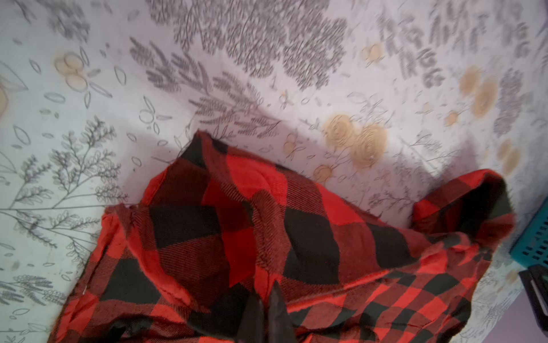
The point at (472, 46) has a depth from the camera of 19 cm.
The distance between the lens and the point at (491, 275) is 40 cm.
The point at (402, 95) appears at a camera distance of 18 cm.
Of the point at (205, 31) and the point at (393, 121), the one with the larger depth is the point at (393, 121).
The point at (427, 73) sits 19 cm from the camera.
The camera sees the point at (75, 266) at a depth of 14 cm.
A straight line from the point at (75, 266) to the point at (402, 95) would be 30 cm long.
